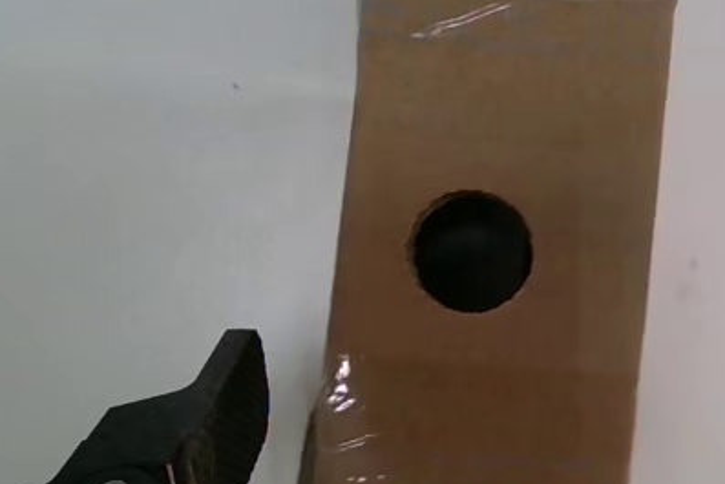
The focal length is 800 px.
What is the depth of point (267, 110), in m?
0.356
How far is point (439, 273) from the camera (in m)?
0.144
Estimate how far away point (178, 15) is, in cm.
35.5
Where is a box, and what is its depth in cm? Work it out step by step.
Location: (464, 468)
Opposite edges: (338, 259), (645, 289)
Apparent size = √((645 - 338)² + (289 - 259)²) = 308 px
Actual size ≈ 5.5 cm
Distance from the camera = focal length · actual size / apparent size = 800 · 5.5 / 308 = 14.3 cm
